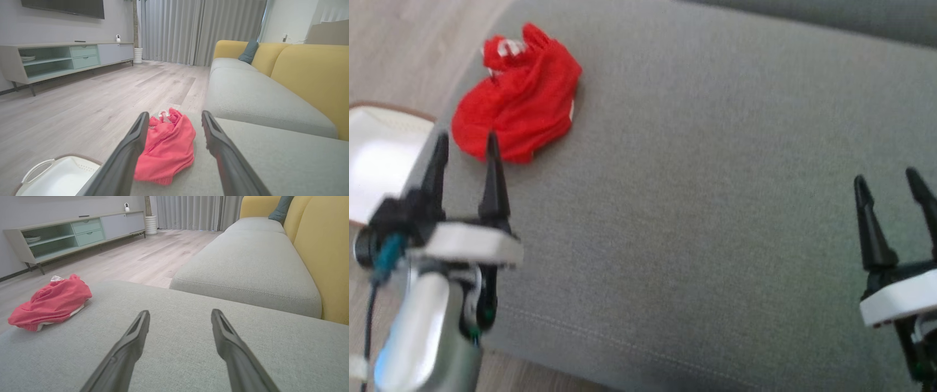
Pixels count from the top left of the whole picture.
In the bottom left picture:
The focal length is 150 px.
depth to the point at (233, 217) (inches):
128.0
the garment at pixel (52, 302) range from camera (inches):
14.3
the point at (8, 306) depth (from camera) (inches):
47.3
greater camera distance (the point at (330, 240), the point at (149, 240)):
point at (149, 240)
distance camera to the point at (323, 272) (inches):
21.5
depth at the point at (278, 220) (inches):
73.2
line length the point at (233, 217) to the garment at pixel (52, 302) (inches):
144.2
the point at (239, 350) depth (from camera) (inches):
2.9
